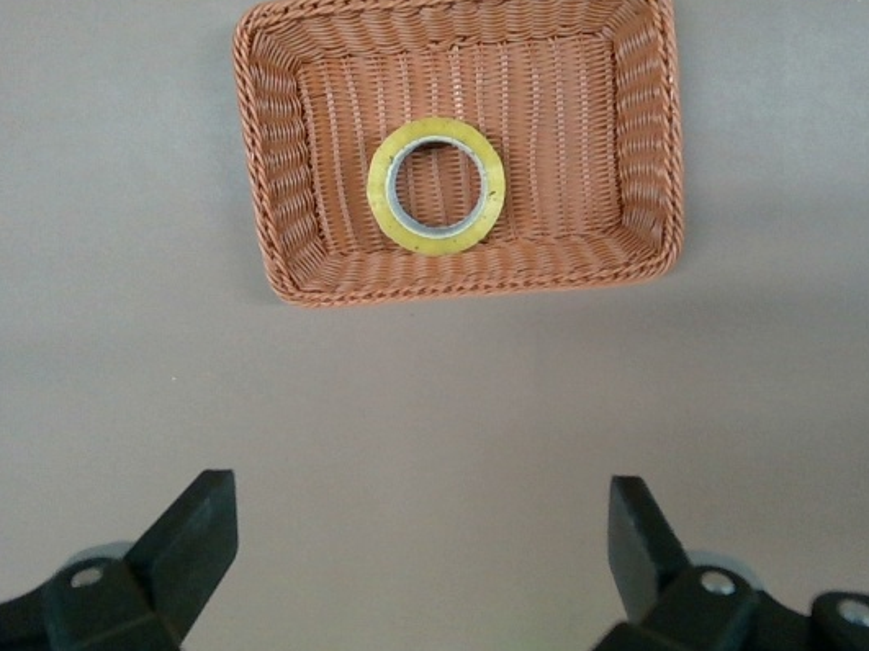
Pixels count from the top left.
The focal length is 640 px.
My camera shows the tape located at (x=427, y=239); should I move up or down in this frame to point straight at it? up
How far forward must the end effector still travel before its fingertips draw even with the tape, in m? Number only. 0.369
